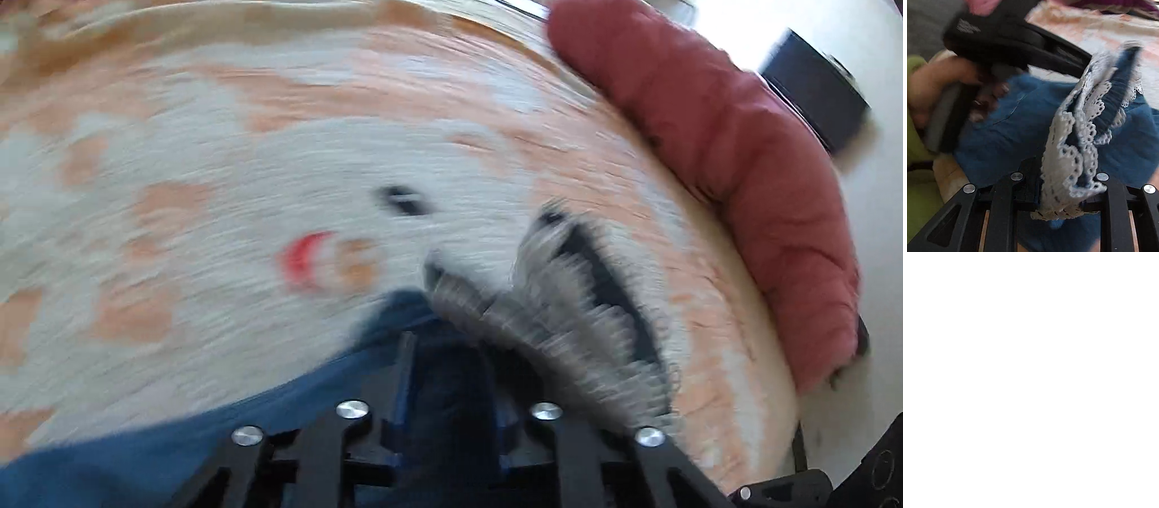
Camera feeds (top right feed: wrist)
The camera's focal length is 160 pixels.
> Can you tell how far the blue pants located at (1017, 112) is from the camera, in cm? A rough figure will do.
22 cm
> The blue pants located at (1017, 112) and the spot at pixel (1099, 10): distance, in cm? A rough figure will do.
66 cm
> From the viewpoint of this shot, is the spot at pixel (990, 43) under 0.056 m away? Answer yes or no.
no
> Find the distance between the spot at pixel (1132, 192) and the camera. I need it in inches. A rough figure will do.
3 in
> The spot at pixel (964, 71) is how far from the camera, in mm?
107 mm
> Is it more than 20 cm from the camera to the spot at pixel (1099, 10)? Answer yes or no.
yes
